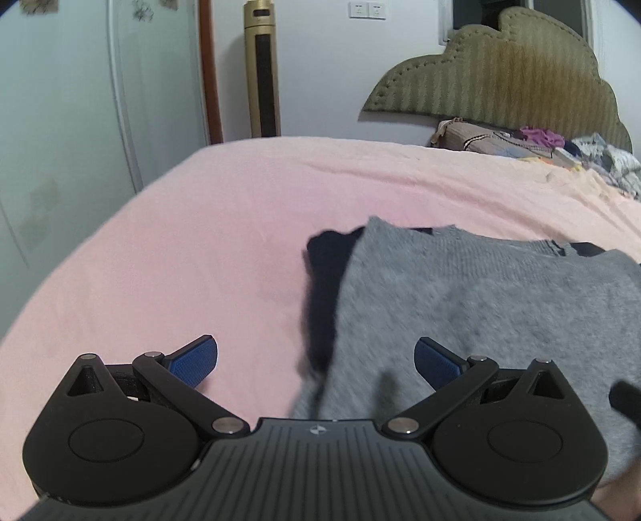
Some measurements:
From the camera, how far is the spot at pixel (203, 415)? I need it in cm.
6.3 cm or so.

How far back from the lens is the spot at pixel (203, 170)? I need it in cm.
It's roughly 48.2 cm from the lens.

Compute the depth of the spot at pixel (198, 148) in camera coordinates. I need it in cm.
The depth is 126.0 cm.

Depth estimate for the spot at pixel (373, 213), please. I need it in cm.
About 34.8 cm from the camera.

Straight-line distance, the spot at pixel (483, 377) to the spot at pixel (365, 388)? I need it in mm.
I'd say 87 mm.

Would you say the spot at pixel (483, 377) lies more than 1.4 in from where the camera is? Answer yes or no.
yes

